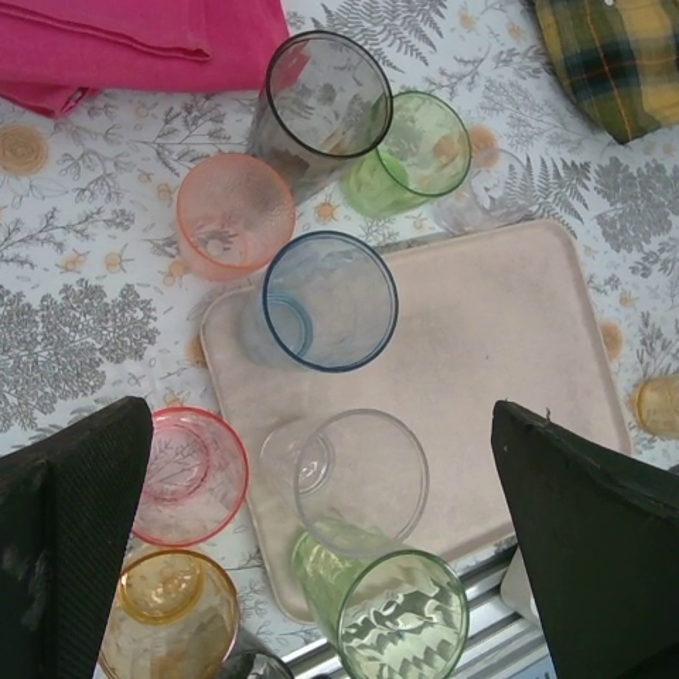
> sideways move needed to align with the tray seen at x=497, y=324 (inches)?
Right: 6.6 in.
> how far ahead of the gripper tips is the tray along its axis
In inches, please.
10.5 in.
